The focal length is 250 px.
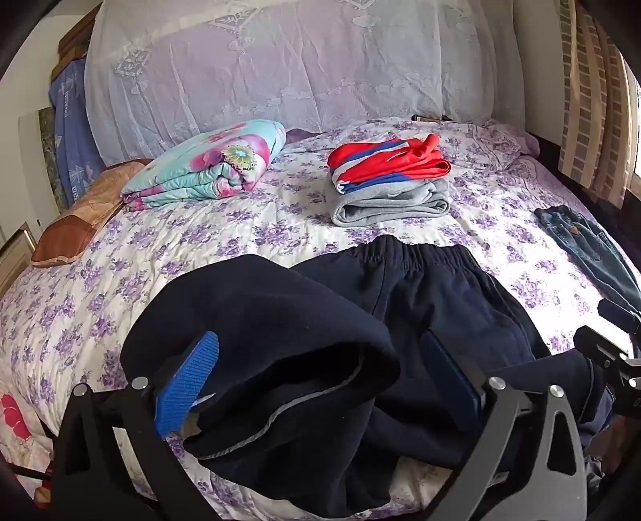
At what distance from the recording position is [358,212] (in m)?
0.42

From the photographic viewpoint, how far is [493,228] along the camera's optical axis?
1.261 ft

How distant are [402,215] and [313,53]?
69.4 centimetres

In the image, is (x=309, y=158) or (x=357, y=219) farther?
(x=309, y=158)

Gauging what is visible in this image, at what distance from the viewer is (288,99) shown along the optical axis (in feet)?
2.45

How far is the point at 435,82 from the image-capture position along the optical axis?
24.24 inches

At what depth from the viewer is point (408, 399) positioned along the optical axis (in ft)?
0.50

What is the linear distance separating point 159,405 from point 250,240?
1.156 ft

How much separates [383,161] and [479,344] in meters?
0.33

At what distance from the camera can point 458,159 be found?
0.65 meters

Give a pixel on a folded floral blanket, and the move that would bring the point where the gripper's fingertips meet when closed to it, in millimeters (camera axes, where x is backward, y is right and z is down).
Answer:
(208, 164), offset (-378, -258, -268)

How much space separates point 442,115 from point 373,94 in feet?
0.89

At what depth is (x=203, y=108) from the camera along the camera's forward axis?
2.397 ft

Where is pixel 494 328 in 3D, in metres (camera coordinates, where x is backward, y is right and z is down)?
(-0.211, 0.190, 0.070)

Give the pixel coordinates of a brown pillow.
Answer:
(80, 216)

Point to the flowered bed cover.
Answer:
[224, 240]

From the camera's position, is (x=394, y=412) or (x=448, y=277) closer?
(x=394, y=412)

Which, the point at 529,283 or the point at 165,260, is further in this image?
the point at 165,260

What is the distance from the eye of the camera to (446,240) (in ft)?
1.18

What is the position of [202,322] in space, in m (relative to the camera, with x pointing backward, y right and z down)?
(-0.118, -0.062, 0.031)
